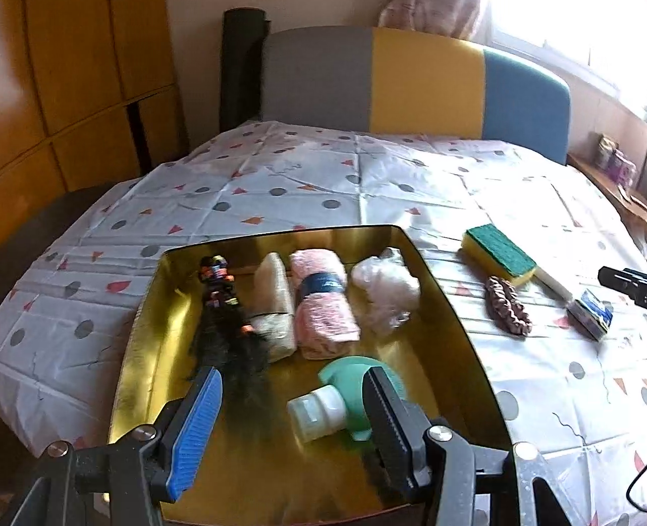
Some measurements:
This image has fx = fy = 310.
The spot at pixel (84, 387) farther than the spot at pixel (479, 471) by in mm?

164 mm

Compute the depth difference, the spot at pixel (290, 89) minus the spot at pixel (293, 330). In mm, please.

672 mm

Find the distance between the spot at pixel (299, 94) and the camera. In mm, please.

937 mm

